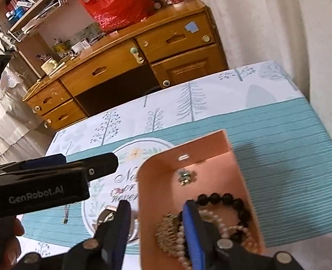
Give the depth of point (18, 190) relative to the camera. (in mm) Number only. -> 92
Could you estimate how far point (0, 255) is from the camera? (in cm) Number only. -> 9.7
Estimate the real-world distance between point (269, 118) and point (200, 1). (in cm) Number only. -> 79.7
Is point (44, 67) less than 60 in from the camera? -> Yes
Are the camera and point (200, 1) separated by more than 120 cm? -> No
